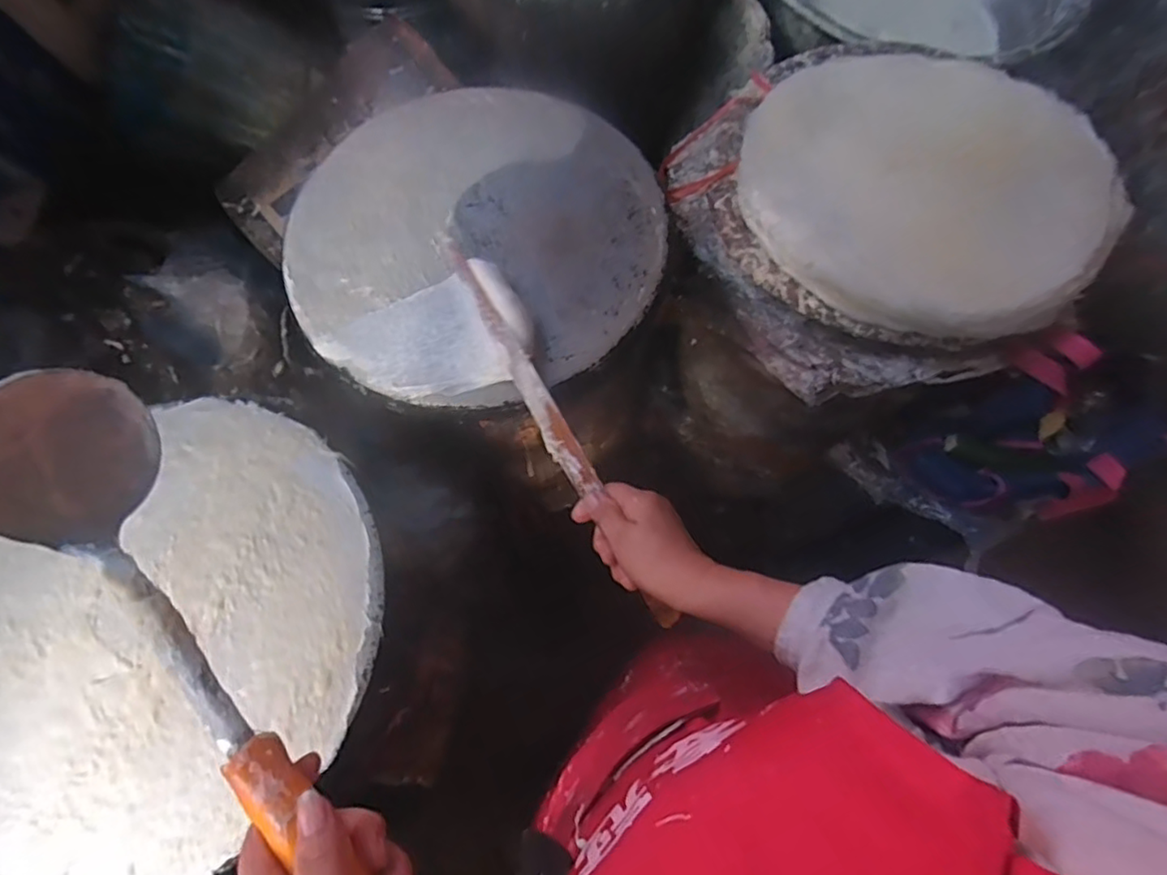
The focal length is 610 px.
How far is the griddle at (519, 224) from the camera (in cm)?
59.9
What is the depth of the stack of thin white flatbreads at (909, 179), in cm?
65.5
